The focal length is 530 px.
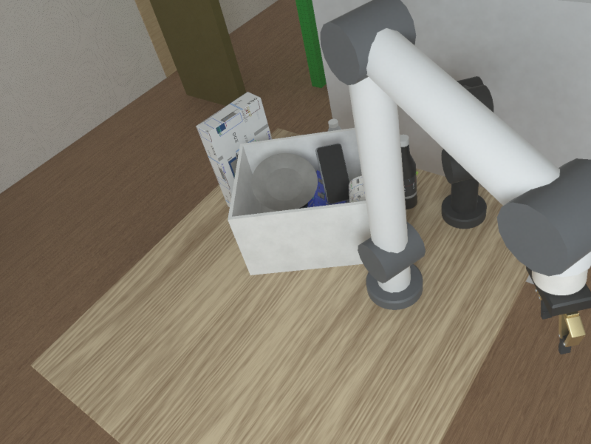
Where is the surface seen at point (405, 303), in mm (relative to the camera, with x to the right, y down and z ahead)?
(262, 195, 1261)

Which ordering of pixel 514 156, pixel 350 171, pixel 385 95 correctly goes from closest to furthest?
pixel 514 156
pixel 385 95
pixel 350 171

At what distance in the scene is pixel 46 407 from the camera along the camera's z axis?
2187 mm

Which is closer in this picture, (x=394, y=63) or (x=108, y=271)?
(x=394, y=63)

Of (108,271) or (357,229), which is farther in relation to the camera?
(108,271)

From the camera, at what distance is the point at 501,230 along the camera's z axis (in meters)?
0.693

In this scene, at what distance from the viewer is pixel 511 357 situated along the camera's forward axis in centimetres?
195.0

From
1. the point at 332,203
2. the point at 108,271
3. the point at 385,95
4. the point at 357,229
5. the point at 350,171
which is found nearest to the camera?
the point at 385,95

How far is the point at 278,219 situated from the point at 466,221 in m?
0.500

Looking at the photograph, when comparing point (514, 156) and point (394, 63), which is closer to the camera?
point (514, 156)

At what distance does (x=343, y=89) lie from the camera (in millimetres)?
2041

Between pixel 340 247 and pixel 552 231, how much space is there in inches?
30.12

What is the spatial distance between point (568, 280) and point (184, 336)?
3.083 ft

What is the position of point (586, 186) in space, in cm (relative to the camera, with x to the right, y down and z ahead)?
(34.6, -4.3, 62.7)

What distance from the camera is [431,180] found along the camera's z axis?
156.2 centimetres

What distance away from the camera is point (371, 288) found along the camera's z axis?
1.294 meters

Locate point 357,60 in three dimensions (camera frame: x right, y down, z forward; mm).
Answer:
(95, -247, 808)

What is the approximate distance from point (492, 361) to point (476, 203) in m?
0.837

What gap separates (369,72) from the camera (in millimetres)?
826

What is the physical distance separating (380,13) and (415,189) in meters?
0.713

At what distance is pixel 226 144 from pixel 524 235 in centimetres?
96.9

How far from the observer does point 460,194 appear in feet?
4.450

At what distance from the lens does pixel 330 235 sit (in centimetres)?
132.2
